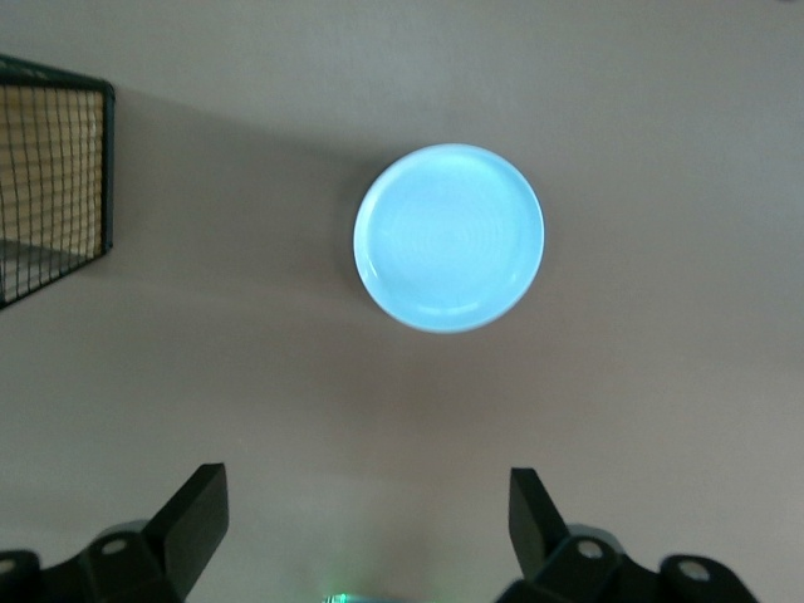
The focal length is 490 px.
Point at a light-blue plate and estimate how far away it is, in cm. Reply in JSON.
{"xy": [450, 225], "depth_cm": 48.1}
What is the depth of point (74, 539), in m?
0.619
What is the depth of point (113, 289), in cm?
49.2
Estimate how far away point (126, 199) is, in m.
0.458
